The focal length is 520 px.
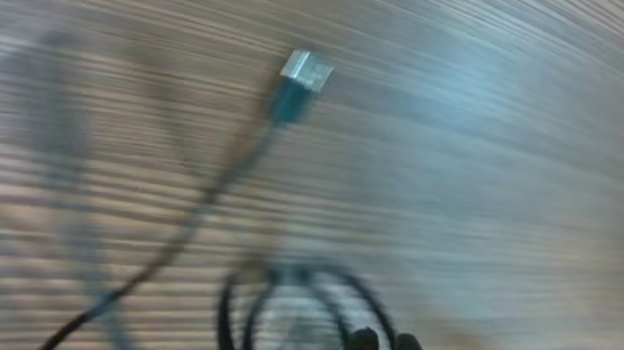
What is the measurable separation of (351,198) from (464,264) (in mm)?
101

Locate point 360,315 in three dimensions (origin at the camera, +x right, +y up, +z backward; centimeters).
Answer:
(2.9, -8.1, -29.7)

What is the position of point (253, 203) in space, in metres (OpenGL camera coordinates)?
(-0.025, -0.013, -0.239)

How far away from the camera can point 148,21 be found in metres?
0.192

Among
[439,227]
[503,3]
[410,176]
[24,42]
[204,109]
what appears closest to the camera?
[24,42]

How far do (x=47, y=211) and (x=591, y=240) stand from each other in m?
0.330

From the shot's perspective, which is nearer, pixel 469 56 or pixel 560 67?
pixel 469 56

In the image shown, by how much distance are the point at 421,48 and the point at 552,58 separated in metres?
0.084

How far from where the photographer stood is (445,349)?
0.340 m

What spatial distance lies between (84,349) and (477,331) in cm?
23.9

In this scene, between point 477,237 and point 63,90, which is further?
point 477,237

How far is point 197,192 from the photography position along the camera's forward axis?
227mm

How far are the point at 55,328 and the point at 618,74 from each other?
1.041 feet

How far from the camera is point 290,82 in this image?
0.219 m

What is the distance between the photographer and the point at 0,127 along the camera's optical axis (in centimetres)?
19.2

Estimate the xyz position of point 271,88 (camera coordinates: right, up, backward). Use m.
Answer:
(-0.016, 0.035, -0.218)

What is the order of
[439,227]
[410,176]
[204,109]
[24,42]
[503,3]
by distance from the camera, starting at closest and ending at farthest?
[24,42], [204,109], [503,3], [410,176], [439,227]

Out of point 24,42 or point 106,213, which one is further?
point 106,213

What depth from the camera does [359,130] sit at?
9.50 inches

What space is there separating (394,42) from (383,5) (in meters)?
0.017

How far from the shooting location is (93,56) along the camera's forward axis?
0.191m

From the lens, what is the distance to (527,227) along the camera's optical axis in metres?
0.316

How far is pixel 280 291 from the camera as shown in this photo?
0.267m
